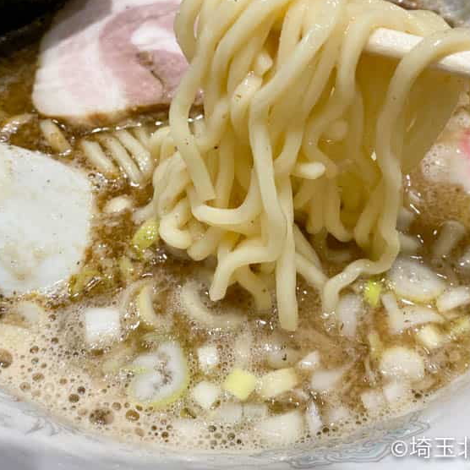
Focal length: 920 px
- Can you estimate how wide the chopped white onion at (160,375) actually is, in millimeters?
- Approx. 17 millimeters.
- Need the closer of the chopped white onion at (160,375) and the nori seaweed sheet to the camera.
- The chopped white onion.
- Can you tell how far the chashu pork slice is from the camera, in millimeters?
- Approx. 300 millimeters.
